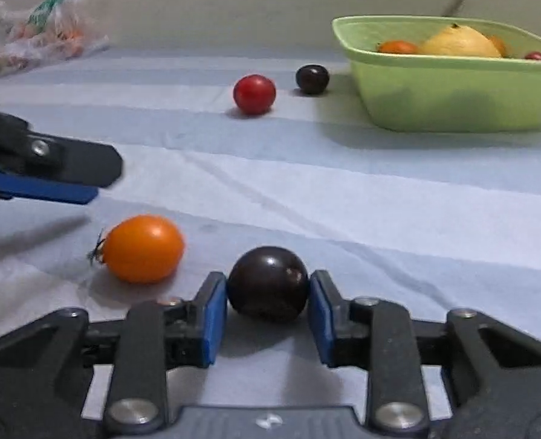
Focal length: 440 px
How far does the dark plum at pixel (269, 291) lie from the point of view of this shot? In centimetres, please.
12.7 centimetres or so.

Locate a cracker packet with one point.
I can't answer that: there isn't a cracker packet in the photo.

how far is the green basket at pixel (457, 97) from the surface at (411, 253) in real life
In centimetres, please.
Around 12.2 centimetres.

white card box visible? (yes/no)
no

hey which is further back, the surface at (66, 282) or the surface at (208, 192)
The surface at (208, 192), by depth.

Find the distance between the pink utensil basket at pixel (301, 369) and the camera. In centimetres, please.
I don't see a pink utensil basket.

